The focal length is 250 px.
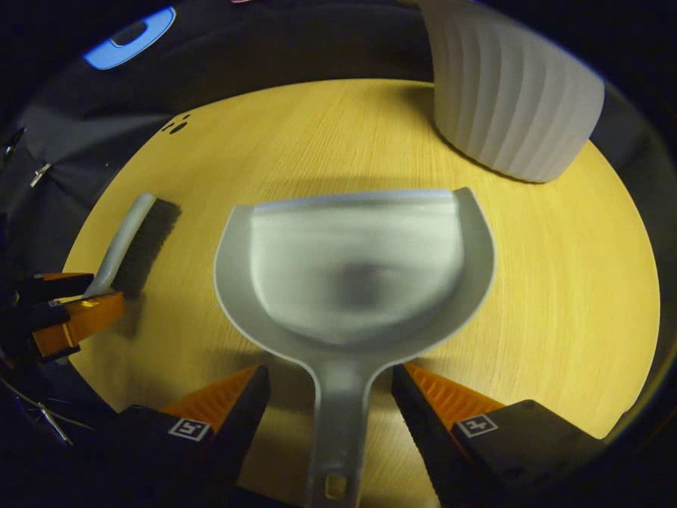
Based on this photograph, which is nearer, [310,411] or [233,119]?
[310,411]

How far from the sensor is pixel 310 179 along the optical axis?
202mm

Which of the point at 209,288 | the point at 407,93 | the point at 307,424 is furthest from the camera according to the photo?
the point at 407,93

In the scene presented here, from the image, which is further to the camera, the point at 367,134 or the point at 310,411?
the point at 367,134

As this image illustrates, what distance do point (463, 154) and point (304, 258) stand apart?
185 mm

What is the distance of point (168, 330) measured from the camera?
158mm

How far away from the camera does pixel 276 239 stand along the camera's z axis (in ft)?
0.57

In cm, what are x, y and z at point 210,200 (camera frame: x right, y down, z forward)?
(-12.5, -6.1, 21.0)

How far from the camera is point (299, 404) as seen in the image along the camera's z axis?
125 mm

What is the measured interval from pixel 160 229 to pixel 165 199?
55 millimetres

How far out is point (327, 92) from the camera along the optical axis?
276 millimetres

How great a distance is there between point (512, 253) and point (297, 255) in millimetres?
162

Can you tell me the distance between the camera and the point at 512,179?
17.8cm

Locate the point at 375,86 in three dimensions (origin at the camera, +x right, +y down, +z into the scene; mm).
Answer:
(57, -283, 275)

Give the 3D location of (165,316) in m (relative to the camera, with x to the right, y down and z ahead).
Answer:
(-0.150, 0.059, 0.164)

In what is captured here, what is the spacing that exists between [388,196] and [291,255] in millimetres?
81

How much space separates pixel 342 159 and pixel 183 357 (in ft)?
0.77

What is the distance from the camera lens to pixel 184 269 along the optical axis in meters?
0.18

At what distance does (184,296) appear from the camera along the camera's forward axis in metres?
0.17

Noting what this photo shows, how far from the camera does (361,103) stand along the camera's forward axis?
0.25 metres

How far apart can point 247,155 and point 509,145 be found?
0.26m

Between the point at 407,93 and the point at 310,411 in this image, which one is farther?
the point at 407,93

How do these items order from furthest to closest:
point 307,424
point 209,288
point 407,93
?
point 407,93, point 209,288, point 307,424
